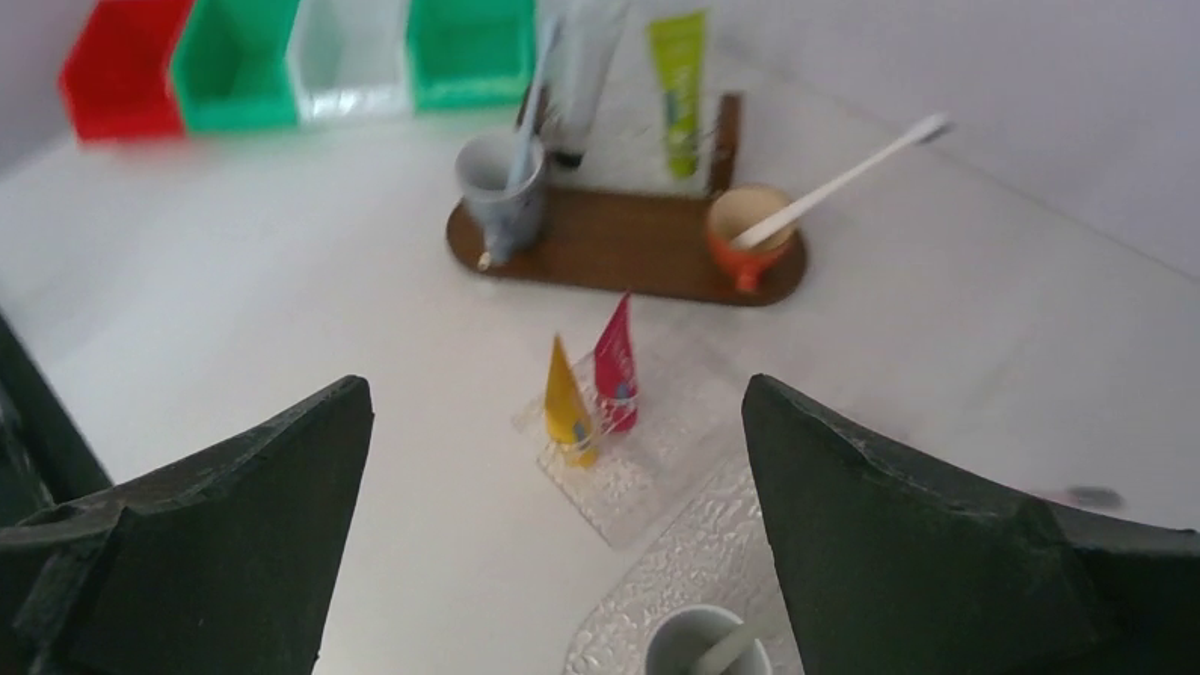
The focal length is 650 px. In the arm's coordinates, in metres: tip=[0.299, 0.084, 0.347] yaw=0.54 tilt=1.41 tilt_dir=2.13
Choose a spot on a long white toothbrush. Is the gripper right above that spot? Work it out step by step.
Long white toothbrush: at (761, 236)
Where the gripper would land: (622, 580)
Error right in the picture ~ 0.119 m
Error up in the picture ~ 0.233 m
Picture right, in the arm's axes = (cos(yaw), sin(yaw)) = (cos(0.54), sin(0.54)) = (0.858, 0.514)
Picture up, in the arm's axes = (-sin(yaw), cos(yaw)) = (-0.514, 0.858)
Move = error right * picture right + error up * picture up = 0.119 * (0.858, 0.514) + 0.233 * (-0.514, 0.858) = (-0.018, 0.261) m
New position = tip + move = (0.299, 0.084) + (-0.018, 0.261) = (0.281, 0.345) m
Length of the move = sqrt((-0.018)**2 + 0.261**2) = 0.262 m
Lined up (within 0.02 m)? 0.262 >= 0.02, so no
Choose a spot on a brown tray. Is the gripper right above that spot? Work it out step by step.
Brown tray: at (619, 243)
Where the gripper would land: (622, 580)
Error right in the picture ~ 0.011 m
Error up in the picture ~ 0.267 m
Picture right, in the arm's axes = (cos(yaw), sin(yaw)) = (cos(0.54), sin(0.54)) = (0.858, 0.514)
Picture up, in the arm's axes = (-sin(yaw), cos(yaw)) = (-0.514, 0.858)
Move = error right * picture right + error up * picture up = 0.011 * (0.858, 0.514) + 0.267 * (-0.514, 0.858) = (-0.128, 0.235) m
New position = tip + move = (0.299, 0.084) + (-0.128, 0.235) = (0.171, 0.319) m
Length of the move = sqrt((-0.128)**2 + 0.235**2) = 0.268 m
Lined up (within 0.02 m)? 0.268 >= 0.02, so no
